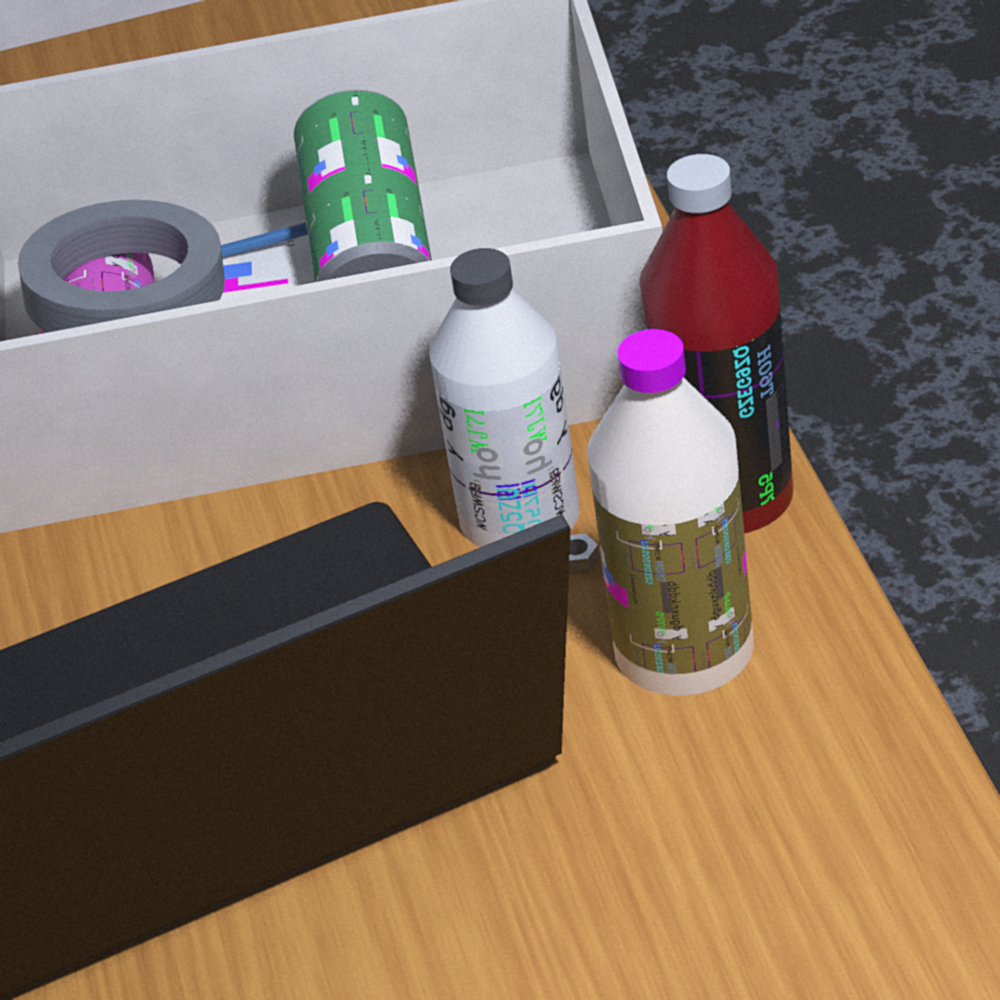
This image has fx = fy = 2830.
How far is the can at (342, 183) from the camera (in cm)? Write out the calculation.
Physical span ~ 6.4 cm
Edge pixels: (302, 191), (415, 171)
Span in pixels = sqrt((415 - 302)**2 + (191 - 171)**2) = 115 px
Depth = focal length * physical span / span in pixels = 2830 * 6.4 / 115 = 157.5 cm
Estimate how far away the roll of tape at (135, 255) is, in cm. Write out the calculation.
Physical span ~ 11.1 cm
Edge pixels: (20, 277), (219, 240)
Span in pixels = sqrt((219 - 20)**2 + (277 - 240)**2) = 202 px
Depth = focal length * physical span / span in pixels = 2830 * 11.1 / 202 = 155.5 cm
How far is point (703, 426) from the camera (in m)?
1.298
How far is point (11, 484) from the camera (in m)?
1.518
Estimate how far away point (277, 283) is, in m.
1.624
